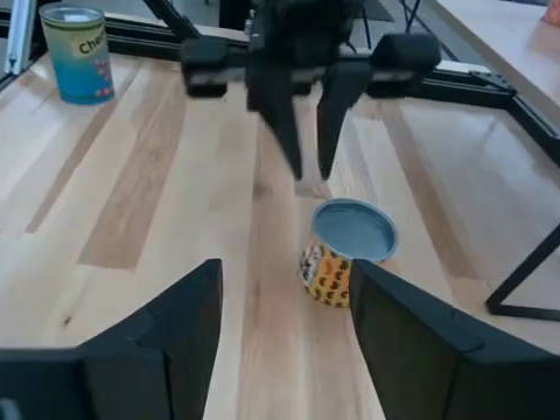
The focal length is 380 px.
Prompt: Of the spot at (x=177, y=230) and the spot at (x=116, y=118), which one is farther from the camera?
Response: The spot at (x=116, y=118).

Prompt: Of the spot at (x=361, y=112) and the spot at (x=139, y=268), which one is farther from the camera?
Response: The spot at (x=361, y=112).

Prompt: Of the spot at (x=226, y=389) and the spot at (x=130, y=169), which one is farther from the camera?
Response: The spot at (x=130, y=169).

